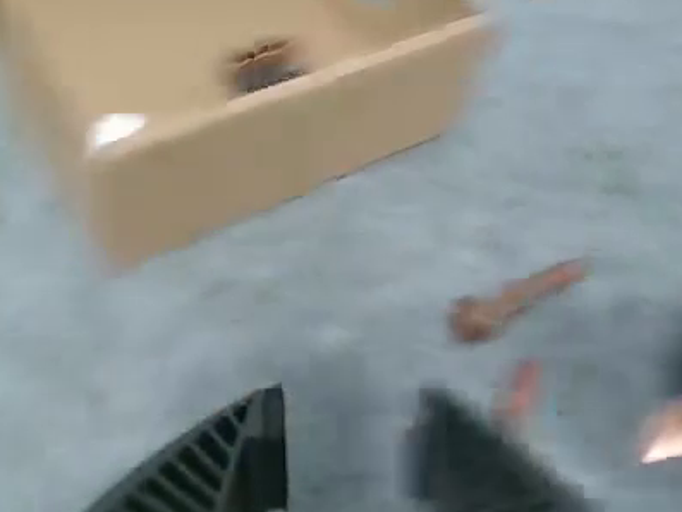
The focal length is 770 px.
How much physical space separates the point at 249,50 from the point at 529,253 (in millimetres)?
163

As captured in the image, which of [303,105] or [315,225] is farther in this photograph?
[315,225]

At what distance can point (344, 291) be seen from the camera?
319 millimetres

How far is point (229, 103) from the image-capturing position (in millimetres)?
276

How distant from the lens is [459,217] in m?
0.36

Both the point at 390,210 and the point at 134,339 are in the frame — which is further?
the point at 390,210

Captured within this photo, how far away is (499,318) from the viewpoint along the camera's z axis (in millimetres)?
318

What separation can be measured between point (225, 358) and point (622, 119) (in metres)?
0.26

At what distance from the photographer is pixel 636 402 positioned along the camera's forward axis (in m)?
0.32

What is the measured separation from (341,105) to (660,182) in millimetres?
186

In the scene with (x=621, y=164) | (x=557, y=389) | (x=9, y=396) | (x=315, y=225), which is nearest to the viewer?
(x=9, y=396)

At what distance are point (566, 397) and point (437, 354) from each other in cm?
5.4

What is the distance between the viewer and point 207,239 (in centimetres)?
32.2

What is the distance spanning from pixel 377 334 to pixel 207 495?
20.8 centimetres

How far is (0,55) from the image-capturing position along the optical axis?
0.925 ft

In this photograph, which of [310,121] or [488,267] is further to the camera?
[488,267]

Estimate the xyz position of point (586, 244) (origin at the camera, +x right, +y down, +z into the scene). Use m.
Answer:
(0.114, -0.005, 0.362)

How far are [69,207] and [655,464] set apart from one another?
0.25 meters

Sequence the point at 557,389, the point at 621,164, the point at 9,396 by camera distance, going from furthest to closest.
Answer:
the point at 621,164, the point at 557,389, the point at 9,396

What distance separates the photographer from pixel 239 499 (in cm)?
11.0

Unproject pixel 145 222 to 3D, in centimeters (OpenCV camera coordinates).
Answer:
(-7.4, -1.3, 29.2)

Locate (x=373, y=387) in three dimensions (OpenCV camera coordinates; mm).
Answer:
(13, 50, 295)

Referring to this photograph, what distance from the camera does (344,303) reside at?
0.32 m
